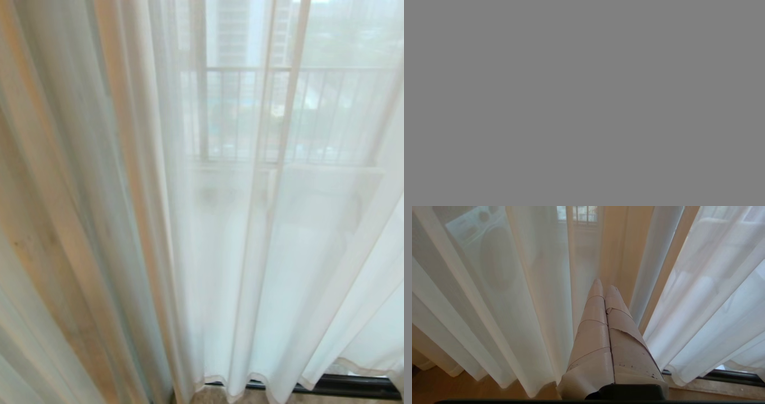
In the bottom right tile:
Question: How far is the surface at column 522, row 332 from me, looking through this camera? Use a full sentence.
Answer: The camera sees the surface at column 522, row 332 at a depth of 79.3 cm.

